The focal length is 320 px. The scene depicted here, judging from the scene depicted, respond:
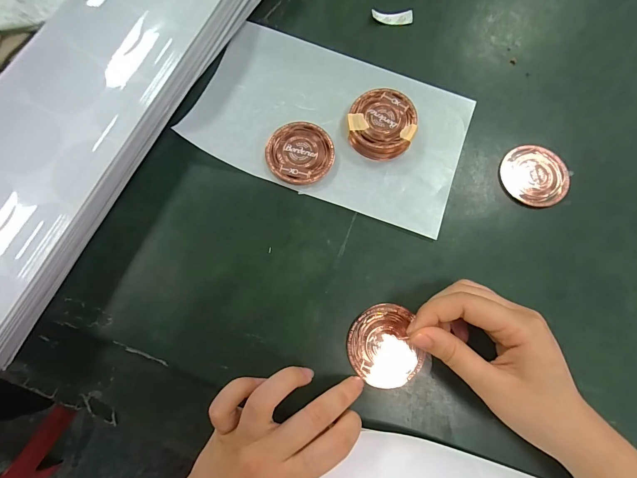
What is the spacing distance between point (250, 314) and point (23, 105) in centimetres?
25.6

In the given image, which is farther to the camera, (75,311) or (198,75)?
(198,75)

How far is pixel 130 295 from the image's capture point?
26.6 centimetres

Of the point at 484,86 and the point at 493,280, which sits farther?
the point at 484,86

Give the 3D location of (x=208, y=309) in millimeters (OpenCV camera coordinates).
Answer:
(-91, 58, 264)

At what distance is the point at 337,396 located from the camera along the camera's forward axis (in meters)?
0.22

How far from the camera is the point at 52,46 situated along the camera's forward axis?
0.28 meters

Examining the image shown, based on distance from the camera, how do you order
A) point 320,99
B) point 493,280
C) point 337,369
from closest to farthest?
1. point 337,369
2. point 493,280
3. point 320,99

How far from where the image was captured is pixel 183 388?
0.833 feet

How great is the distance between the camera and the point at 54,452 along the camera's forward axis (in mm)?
921

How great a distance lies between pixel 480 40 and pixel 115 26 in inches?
14.09

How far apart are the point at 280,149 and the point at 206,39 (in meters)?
0.12

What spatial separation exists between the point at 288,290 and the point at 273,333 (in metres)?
0.04

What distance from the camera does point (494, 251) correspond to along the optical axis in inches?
11.19

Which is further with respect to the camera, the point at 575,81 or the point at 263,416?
the point at 575,81

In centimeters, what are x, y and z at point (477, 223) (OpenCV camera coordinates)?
(14.3, -1.4, 28.9)

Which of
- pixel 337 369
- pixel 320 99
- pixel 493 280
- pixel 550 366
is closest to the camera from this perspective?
pixel 550 366

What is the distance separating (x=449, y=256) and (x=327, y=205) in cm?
11.6

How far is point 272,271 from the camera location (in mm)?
272

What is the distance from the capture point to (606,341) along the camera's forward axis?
269 mm

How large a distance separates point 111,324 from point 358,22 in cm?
37.1

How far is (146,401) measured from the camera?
0.829 feet

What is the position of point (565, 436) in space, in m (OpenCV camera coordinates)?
(0.147, 0.117, 0.191)
